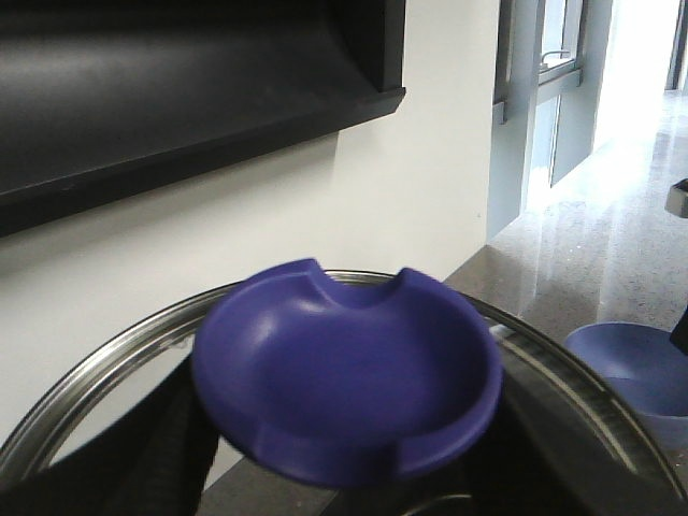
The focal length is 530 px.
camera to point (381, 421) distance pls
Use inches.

3.7 in

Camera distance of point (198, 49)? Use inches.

13.7 in

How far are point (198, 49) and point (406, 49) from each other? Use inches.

12.4 in

